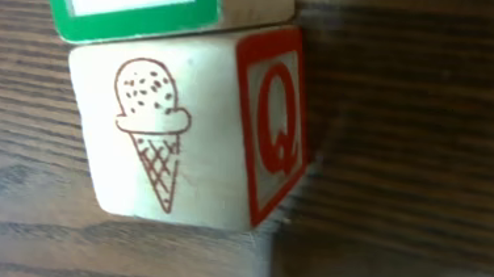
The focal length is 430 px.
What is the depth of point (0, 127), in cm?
12.5
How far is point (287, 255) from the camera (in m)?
0.10
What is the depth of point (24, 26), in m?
0.11
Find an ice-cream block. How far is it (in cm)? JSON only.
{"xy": [191, 100], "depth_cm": 6.1}
